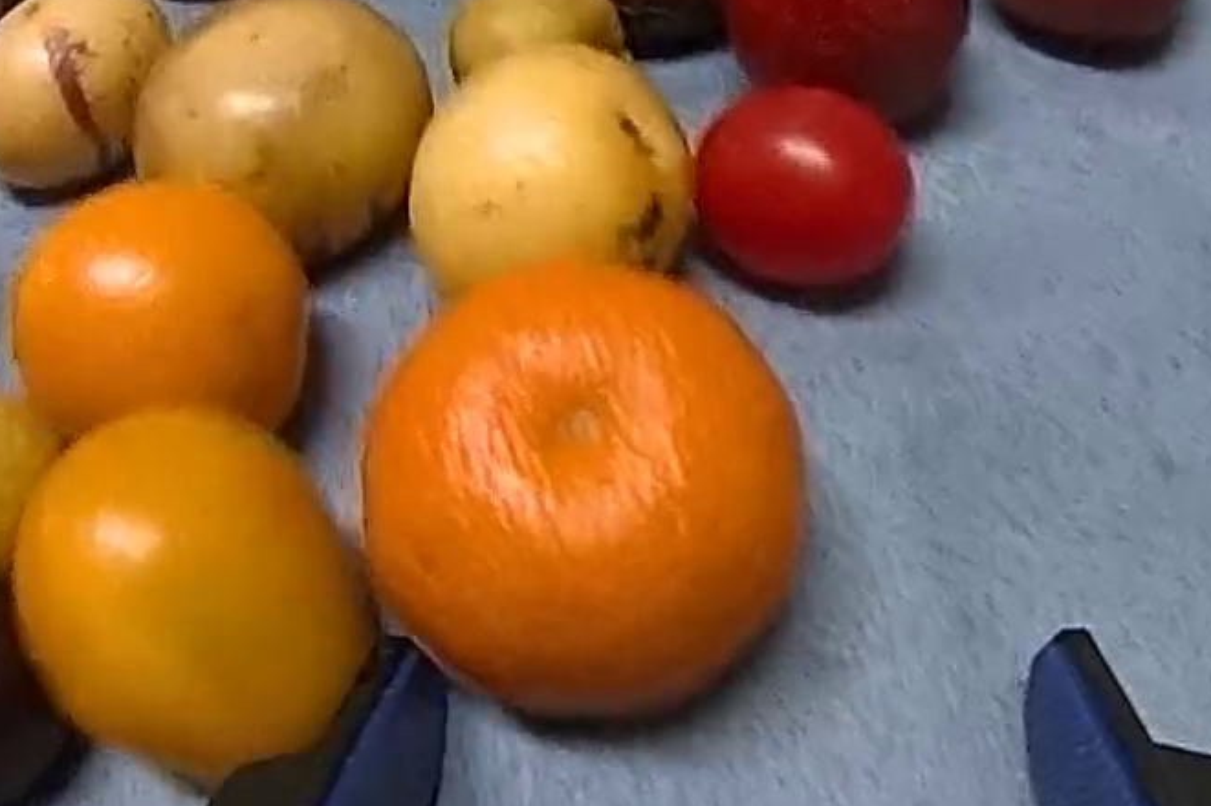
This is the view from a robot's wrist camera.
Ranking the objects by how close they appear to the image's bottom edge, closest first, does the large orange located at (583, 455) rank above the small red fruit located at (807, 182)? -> yes
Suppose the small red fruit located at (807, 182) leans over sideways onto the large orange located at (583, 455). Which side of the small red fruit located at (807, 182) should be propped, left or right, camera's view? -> left
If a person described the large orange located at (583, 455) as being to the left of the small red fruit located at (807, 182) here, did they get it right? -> yes
